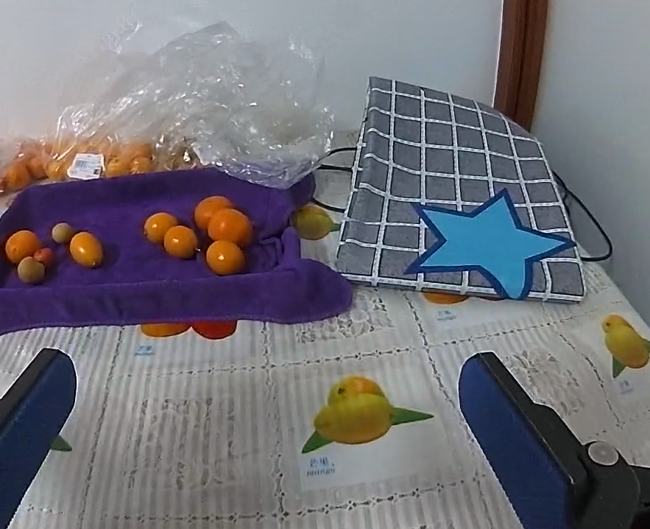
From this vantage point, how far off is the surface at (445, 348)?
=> 13.7 in
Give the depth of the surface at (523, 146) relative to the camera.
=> 20.6 in
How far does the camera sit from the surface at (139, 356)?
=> 13.2 in
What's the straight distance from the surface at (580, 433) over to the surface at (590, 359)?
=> 2.9 in
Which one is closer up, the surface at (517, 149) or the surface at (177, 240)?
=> the surface at (177, 240)
